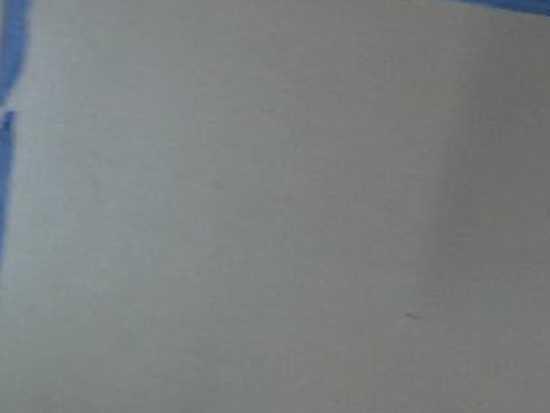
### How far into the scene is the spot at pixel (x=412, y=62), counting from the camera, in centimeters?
27.7 cm

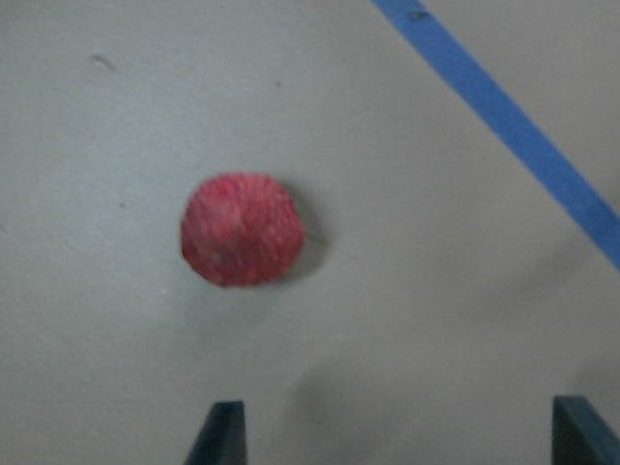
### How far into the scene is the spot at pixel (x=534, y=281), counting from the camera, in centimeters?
17.2 cm

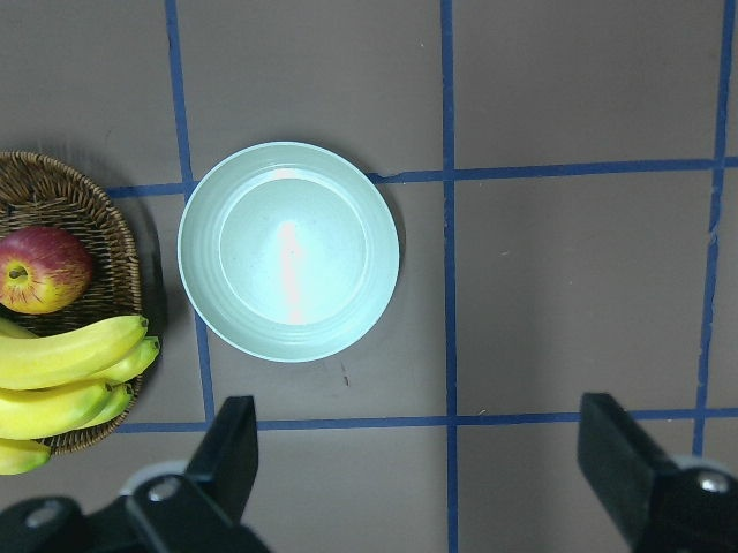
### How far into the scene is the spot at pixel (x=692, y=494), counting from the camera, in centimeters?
9.6 cm

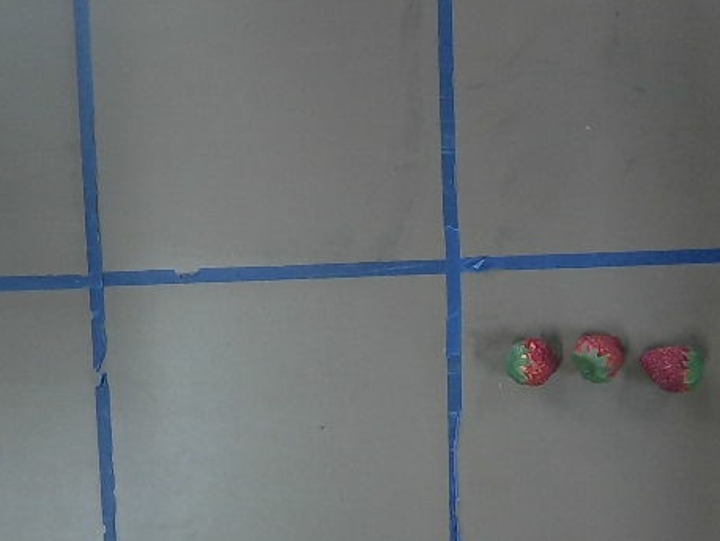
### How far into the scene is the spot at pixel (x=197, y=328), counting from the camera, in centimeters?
49.9 cm

